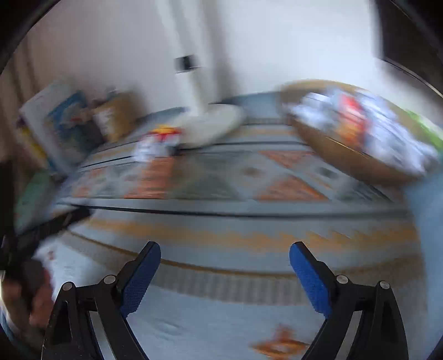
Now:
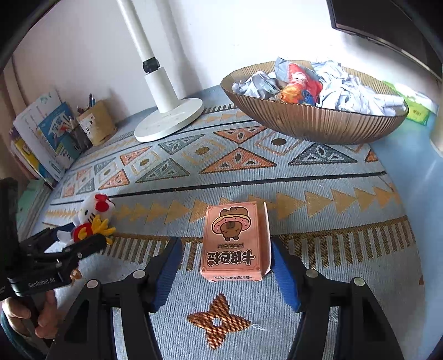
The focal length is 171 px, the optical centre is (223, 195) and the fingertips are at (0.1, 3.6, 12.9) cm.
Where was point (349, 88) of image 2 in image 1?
[395, 131]
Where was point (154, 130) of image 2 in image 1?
[188, 136]
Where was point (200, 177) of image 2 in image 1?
[251, 202]
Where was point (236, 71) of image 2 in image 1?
[283, 86]
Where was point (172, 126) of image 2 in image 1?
[208, 135]
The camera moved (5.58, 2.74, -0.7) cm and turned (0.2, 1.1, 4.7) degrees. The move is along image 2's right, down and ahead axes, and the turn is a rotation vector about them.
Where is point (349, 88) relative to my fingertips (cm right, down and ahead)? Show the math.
Match in image 1: (395, 131)
Lens distortion: too large to triangulate
Depth ≈ 12.2 cm
Right of the camera ≈ 14.1 cm
Down from the camera ≈ -12.0 cm
From the fingertips = (right, down, depth) - fingertips = (14.1, -12.0, 12.2) - (0.1, 3.6, 12.9) = (14.0, -15.6, -0.7) cm
Between the fingers? no
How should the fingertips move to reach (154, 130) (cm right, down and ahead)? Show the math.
Match in image 1: (188, 136)
Lens distortion: too large to triangulate
Depth ≈ 27.8 cm
Right of the camera ≈ -12.6 cm
Down from the camera ≈ -12.0 cm
From the fingertips = (right, down, depth) - fingertips = (-12.6, -12.0, 27.8) - (0.1, 3.6, 12.9) = (-12.7, -15.6, 14.9) cm
Between the fingers? no
